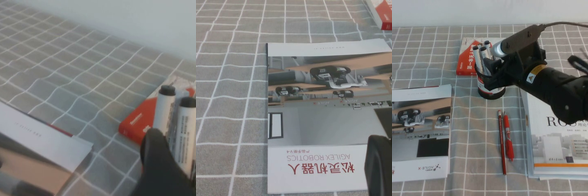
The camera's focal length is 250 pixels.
How much further from the camera does the surface at (18, 75) appear to be than the surface at (158, 165)?
=> Close to 399mm.
What's the distance from my viewpoint to the surface at (139, 54)?
=> It's about 547mm away.
Tell me the distance from the viewpoint to the surface at (191, 81).
=> That's 472mm.
I'm trying to tell which is farther from the camera, the surface at (84, 62) or the surface at (92, 95).
=> Farther: the surface at (84, 62)
Distance, the surface at (139, 54) to the surface at (187, 149)?
=> The distance is about 352mm.
need distance the surface at (84, 62) to the surface at (92, 95)
=> ~112mm
